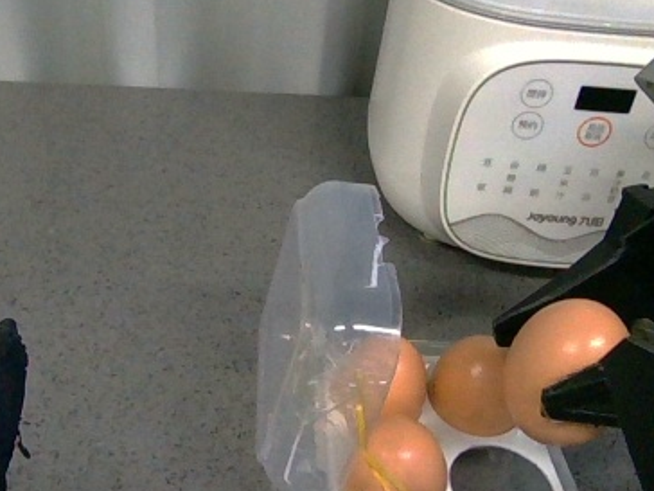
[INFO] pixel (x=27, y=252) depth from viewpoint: 44.5 cm
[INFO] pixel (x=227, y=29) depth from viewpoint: 65.1 cm
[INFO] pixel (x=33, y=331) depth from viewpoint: 39.0 cm
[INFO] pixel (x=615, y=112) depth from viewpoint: 40.2 cm
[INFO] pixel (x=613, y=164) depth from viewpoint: 42.1 cm
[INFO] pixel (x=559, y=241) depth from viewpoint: 45.1 cm
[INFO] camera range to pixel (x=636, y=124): 40.8 cm
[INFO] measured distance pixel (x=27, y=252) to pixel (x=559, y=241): 33.2 cm
